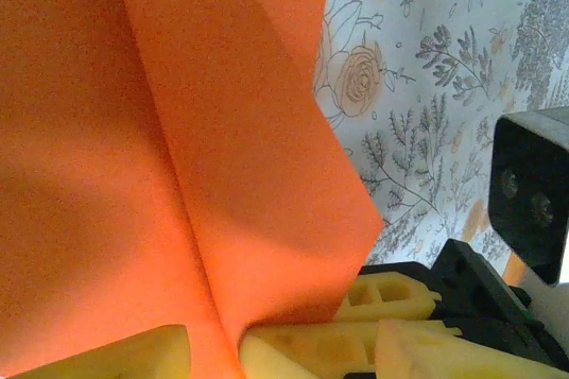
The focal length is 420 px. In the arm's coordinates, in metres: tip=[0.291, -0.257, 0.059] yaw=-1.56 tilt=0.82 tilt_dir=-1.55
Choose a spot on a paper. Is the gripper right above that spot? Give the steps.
Paper: at (134, 197)
Where the gripper would land: (182, 272)
Offset right in the image ≈ -0.010 m
Offset up in the image ≈ 0.026 m
Image right, in the arm's axes = (cos(yaw), sin(yaw)) = (cos(-1.56), sin(-1.56)) = (0.011, -1.000)
Image up, in the arm's axes = (-sin(yaw), cos(yaw)) = (1.000, 0.011)
Move = offset right × image right + offset up × image up = -0.010 × (0.011, -1.000) + 0.026 × (1.000, 0.011) = (0.026, 0.010) m
Target = tip + move = (0.291, -0.257) + (0.026, 0.010) = (0.317, -0.247) m
Distance to move = √(0.026² + 0.010²) = 0.028 m
Lined up (within 0.02 m)? 0.028 ≥ 0.02, so no
